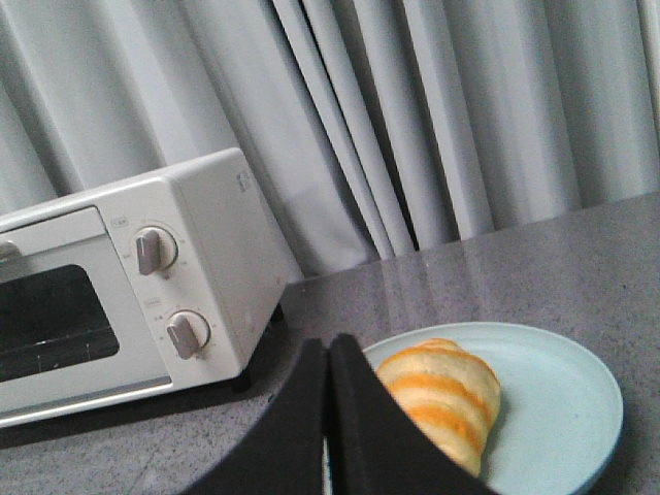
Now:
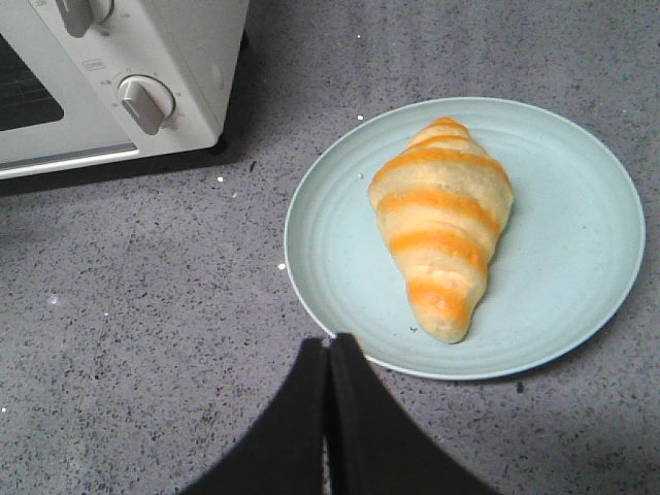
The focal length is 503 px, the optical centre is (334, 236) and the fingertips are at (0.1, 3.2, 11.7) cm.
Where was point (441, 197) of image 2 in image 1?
[425, 378]
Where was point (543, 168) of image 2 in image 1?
[532, 374]
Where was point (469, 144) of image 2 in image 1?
[455, 348]
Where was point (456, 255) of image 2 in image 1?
[443, 425]
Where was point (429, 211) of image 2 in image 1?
[416, 391]
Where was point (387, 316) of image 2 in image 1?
out of view
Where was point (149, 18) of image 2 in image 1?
[200, 263]
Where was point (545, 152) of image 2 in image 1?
[531, 361]
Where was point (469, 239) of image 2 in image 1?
[455, 413]
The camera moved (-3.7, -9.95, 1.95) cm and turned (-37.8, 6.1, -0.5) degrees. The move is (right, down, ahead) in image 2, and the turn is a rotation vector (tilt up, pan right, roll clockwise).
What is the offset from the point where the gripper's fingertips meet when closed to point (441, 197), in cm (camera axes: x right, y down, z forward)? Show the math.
Same point in image 1: (425, 378)
Lens distortion: small
Without the rotation = (425, 378) rotated by (37.8, -6.1, 0.5) degrees = (371, 33)
Shift in y = 33 − 197 = -164 px
Pixels from centre = 33 − 236 = -203 px
Depth = (focal length × move down − pixels from centre × move ahead) / shift = (503 × (-9.95) − (-203) × 1.95) / (-164) = (-5004.85 − (-395.85)) / (-164) = -4609 / (-164) = 28.1 cm
Right of the camera = (x − centre x) × depth / focal length = (441 − 334) × 28.1 / 503 = 6.0 cm
Down from the camera = (y − centre y) × depth / focal length = (197 − 236) × 28.1 / 503 = -2.2 cm
Offset = (right, down, depth) − fingertips = (6.0, -2.2, 28.1) − (0.1, 3.2, 11.7) = (5.9, -5.4, 16.4) cm
Between the fingers? no
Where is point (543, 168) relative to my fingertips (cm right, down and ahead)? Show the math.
Same point in image 1: (532, 374)
Lens distortion: small
Without the rotation = (532, 374) rotated by (37.8, -6.1, 0.5) degrees = (478, 31)
Shift in y = 31 − 168 = -137 px
Pixels from centre = 31 − 236 = -205 px
Depth = (focal length × move down − pixels from centre × move ahead) / shift = (503 × (-9.95) − (-205) × 1.95) / (-137) = (-5004.85 − (-399.75)) / (-137) = -4605.1 / (-137) = 33.6 cm
Right of the camera = (x − centre x) × depth / focal length = (543 − 334) × 33.6 / 503 = 14.0 cm
Down from the camera = (y − centre y) × depth / focal length = (168 − 236) × 33.6 / 503 = -4.5 cm
Offset = (right, down, depth) − fingertips = (14.0, -4.5, 33.6) − (0.1, 3.2, 11.7) = (13.9, -7.7, 21.9) cm
Between the fingers? no
